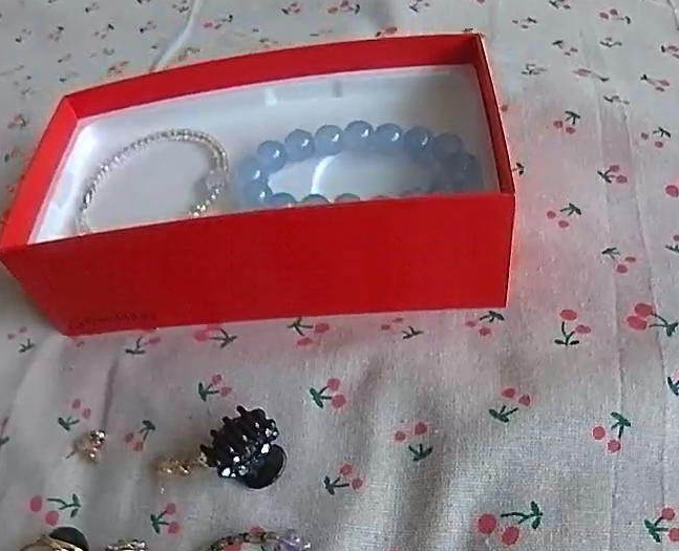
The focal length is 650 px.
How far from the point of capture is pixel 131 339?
24.2cm

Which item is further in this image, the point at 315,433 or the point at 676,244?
the point at 676,244

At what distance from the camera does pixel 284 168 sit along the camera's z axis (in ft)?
0.749

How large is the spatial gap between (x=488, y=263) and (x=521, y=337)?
0.028 m

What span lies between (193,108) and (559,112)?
15.9cm

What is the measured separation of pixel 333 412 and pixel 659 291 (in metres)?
0.125

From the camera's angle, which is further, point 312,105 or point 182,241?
point 312,105

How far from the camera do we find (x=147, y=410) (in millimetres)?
217

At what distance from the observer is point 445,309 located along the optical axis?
0.751 ft

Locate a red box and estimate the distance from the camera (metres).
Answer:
[288, 271], 0.214 metres

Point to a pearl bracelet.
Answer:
(157, 174)

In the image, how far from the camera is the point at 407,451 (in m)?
0.192

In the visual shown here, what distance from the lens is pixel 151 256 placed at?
0.209 metres

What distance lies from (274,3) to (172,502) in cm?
30.2

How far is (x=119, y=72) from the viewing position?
35.4 centimetres

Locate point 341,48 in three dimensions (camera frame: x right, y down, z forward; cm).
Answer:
(0.1, -9.1, 24.7)

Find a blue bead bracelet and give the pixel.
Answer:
(362, 161)

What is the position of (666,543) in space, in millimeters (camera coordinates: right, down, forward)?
(96, 72, 157)

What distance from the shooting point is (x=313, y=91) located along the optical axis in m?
0.255

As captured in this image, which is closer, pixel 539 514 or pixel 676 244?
pixel 539 514
